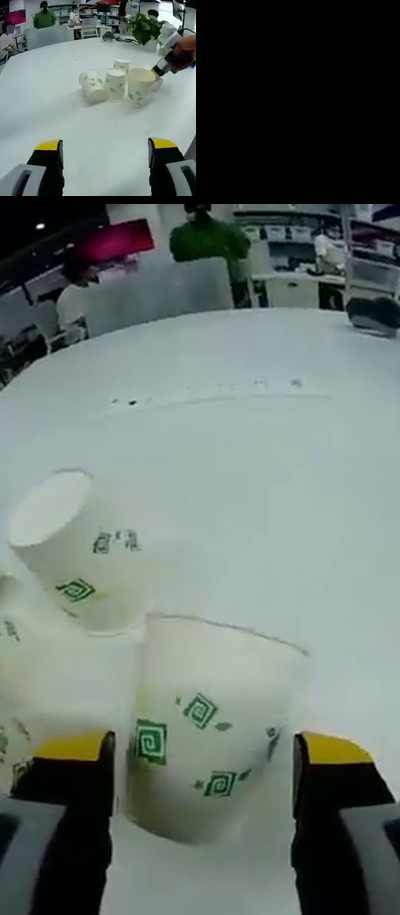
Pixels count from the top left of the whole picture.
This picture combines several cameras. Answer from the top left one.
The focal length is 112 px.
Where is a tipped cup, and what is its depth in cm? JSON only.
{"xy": [92, 87], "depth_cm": 30.2}
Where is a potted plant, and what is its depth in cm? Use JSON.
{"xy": [145, 27], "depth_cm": 68.2}
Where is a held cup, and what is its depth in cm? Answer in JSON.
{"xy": [140, 86], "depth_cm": 26.5}
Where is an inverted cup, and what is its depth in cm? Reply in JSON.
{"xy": [115, 84], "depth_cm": 30.5}
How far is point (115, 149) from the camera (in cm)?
21.1
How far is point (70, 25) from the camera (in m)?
3.355
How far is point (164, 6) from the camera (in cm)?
406.7
